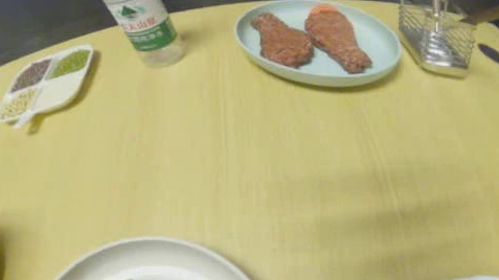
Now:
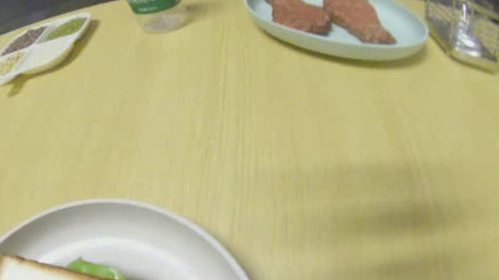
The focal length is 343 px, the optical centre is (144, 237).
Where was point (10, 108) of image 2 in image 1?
[34, 147]
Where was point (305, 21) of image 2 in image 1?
[290, 50]
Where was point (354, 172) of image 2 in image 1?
[337, 195]
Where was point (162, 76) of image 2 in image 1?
[169, 115]
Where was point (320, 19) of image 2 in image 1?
[303, 46]
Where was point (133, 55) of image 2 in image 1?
[139, 91]
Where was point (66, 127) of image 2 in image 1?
[92, 167]
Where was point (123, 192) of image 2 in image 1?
[153, 225]
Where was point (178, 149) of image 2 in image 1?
[193, 186]
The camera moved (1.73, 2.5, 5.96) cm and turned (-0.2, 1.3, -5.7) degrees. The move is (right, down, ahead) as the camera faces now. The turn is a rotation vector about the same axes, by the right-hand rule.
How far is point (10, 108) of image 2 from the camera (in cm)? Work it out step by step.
In image 1: (34, 147)
Lens distortion: too large to triangulate
Depth: about 36.4 cm
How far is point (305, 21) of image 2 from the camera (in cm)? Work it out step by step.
In image 1: (290, 50)
Lens distortion: too large to triangulate
Depth: about 25.6 cm
